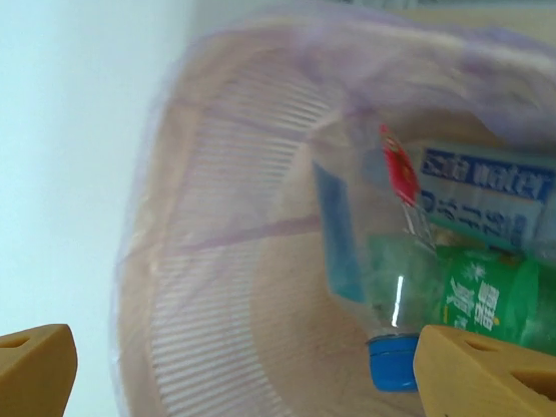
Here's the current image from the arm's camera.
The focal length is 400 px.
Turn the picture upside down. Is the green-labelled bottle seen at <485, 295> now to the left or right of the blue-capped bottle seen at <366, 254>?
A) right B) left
B)
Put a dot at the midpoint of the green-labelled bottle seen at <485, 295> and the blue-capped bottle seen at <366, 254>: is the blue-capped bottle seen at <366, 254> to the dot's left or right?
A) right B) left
B)
